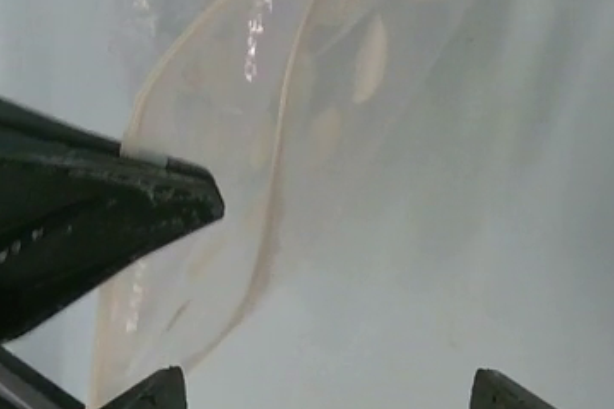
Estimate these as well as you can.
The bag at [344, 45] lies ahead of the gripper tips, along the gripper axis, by 212 mm.
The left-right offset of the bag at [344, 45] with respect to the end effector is 9 mm right.
